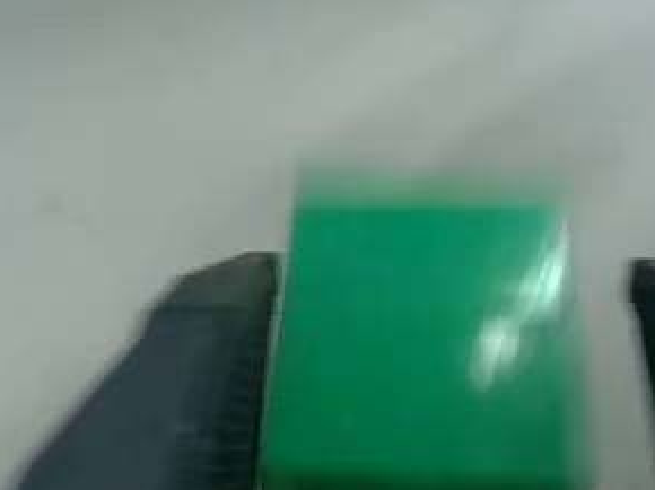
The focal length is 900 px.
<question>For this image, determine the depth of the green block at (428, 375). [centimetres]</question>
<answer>9.0</answer>
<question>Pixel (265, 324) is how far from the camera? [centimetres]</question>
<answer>9.0</answer>
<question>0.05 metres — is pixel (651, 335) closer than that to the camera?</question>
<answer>No</answer>
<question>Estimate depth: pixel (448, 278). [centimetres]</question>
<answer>9.7</answer>
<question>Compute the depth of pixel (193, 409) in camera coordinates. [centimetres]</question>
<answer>7.0</answer>
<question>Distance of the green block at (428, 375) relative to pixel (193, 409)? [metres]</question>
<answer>0.029</answer>
